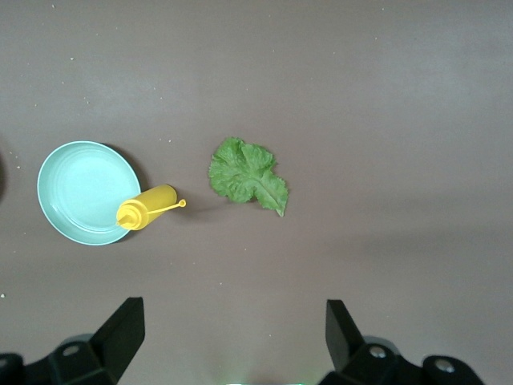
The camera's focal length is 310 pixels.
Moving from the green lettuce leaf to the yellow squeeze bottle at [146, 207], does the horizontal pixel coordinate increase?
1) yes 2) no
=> 2
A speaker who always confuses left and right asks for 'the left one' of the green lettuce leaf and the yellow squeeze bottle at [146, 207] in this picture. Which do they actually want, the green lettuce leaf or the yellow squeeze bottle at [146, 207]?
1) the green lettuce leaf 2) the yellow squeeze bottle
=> 1
